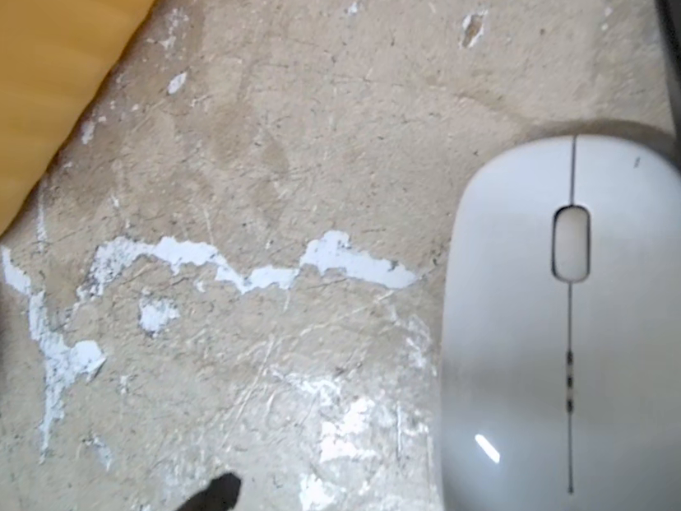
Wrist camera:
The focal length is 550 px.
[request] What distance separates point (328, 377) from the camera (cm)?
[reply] 16.6 cm.
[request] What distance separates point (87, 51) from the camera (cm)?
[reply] Roughly 18.9 cm from the viewpoint.
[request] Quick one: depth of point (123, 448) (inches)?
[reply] Close to 8.0 in.
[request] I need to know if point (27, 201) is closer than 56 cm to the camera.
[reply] Yes.
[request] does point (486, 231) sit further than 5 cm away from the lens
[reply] Yes.
